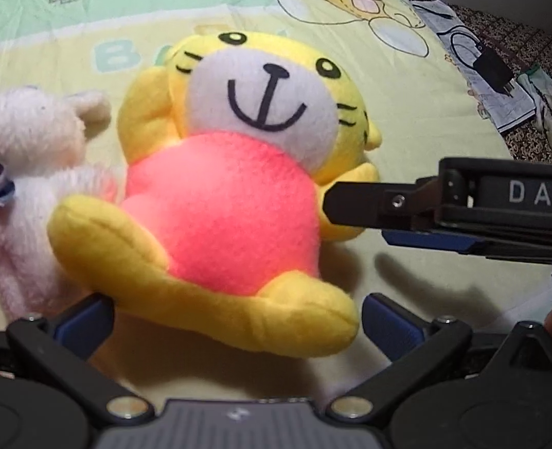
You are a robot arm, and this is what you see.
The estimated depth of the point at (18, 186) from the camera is 14.2 centimeters.
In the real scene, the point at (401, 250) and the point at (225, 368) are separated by 13.1 centimeters, point to point.
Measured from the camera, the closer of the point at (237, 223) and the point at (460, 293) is the point at (237, 223).
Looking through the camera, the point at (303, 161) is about 16.9 centimeters away.
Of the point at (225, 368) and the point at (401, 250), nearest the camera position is the point at (225, 368).
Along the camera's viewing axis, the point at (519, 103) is 54.9 centimeters out.
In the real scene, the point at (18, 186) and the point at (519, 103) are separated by 70.7 centimeters, point to point.
